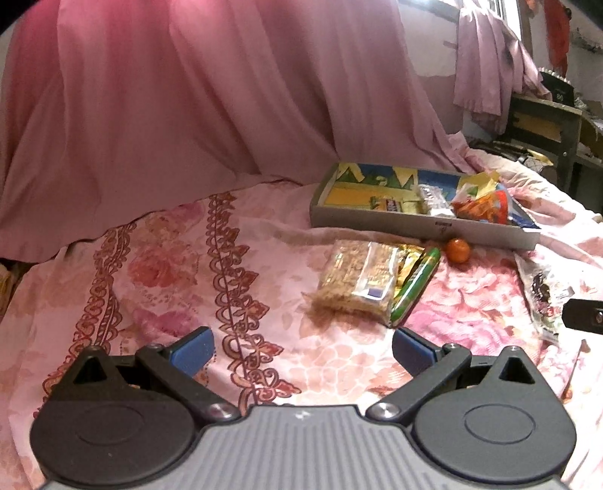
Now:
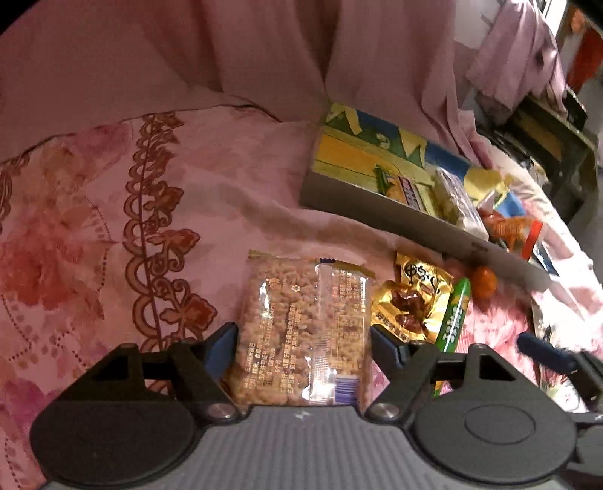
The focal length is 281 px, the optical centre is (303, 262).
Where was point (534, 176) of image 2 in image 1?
[531, 164]
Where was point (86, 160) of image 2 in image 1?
[178, 223]
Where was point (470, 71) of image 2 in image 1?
[456, 97]
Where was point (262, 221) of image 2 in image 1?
[285, 238]
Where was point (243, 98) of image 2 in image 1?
[276, 175]
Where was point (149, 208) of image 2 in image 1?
[221, 241]
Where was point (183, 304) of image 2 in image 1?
[240, 276]
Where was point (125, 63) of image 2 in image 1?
[187, 162]
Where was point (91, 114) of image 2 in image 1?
[173, 198]
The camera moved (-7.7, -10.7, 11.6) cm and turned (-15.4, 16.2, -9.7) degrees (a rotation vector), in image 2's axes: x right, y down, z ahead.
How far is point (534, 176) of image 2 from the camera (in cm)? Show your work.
Same point in image 1: (531, 164)
Lens distortion: too large to triangulate
Depth by eye ~ 50.3 cm
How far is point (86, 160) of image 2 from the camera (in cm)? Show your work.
Same point in image 1: (178, 223)
Lens distortion: too large to triangulate
Depth by eye ~ 19.6 cm
